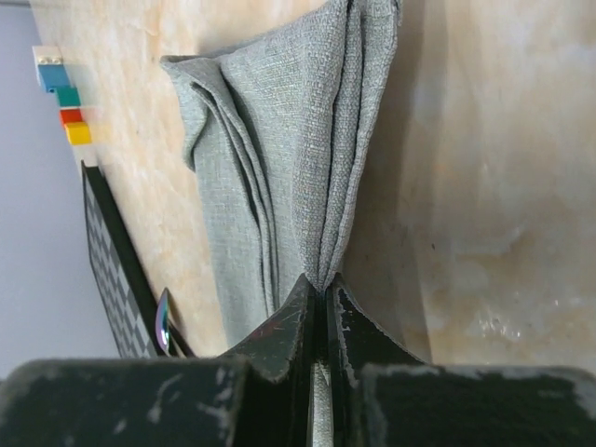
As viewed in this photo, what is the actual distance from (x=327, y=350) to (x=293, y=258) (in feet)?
0.279

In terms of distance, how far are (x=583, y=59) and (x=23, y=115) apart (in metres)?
0.893

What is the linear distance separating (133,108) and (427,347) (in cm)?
35.0

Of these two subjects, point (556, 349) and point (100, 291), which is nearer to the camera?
point (556, 349)

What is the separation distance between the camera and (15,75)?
0.759m

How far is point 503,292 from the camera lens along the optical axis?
0.386ft

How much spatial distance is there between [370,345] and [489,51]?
3.29 inches

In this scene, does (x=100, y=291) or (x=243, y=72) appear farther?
(x=100, y=291)

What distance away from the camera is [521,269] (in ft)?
0.364

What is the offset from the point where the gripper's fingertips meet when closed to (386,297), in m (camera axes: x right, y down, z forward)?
(0.027, 0.009, 0.014)

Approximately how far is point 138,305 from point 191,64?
0.374m

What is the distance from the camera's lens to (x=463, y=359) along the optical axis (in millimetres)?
137

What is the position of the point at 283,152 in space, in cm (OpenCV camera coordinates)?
(-0.6, -3.2, 18.0)

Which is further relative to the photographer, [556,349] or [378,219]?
[378,219]

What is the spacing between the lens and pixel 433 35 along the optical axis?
117 millimetres

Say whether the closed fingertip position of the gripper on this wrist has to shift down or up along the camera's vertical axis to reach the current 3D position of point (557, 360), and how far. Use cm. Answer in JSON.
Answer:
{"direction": "down", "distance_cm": 1.8}

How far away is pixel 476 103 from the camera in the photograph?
11.1 centimetres

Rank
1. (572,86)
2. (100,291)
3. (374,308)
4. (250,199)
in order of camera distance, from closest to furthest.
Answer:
1. (572,86)
2. (374,308)
3. (250,199)
4. (100,291)

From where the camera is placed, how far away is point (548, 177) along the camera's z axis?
9.9 centimetres

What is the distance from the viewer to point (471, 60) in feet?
0.359

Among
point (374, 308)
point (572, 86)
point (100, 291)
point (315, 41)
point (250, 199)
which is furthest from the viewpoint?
point (100, 291)

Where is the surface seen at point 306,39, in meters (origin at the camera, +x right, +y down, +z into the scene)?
(0.003, -0.066, 0.144)

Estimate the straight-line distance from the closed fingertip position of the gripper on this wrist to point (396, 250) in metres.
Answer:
0.030

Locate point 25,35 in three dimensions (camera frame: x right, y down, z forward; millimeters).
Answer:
(-486, -337, 765)

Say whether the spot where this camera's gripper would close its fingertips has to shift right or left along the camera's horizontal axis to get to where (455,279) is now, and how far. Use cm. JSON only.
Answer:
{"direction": "right", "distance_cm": 4.4}

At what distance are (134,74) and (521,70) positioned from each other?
1.132 feet

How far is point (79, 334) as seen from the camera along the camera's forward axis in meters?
0.821
